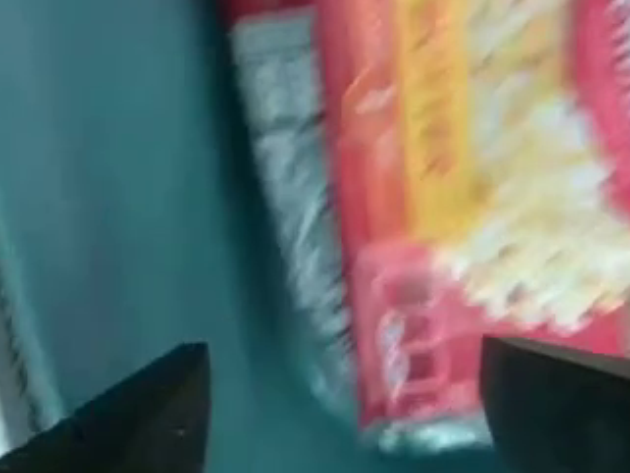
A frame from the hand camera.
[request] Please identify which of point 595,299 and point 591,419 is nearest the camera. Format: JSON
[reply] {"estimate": "point 591,419"}
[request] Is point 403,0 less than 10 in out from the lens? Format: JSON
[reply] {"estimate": true}
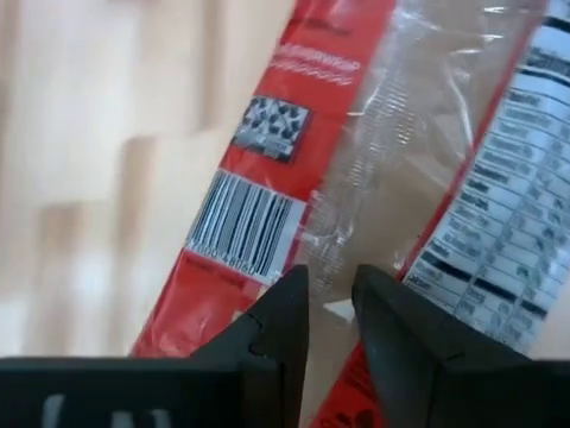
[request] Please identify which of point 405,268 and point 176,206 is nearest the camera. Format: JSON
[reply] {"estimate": "point 405,268"}
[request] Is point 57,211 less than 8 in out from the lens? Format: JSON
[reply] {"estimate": true}
